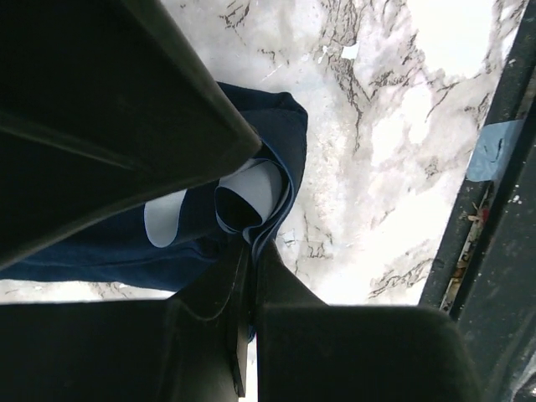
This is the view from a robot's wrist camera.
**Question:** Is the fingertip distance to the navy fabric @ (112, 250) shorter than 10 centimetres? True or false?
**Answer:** True.

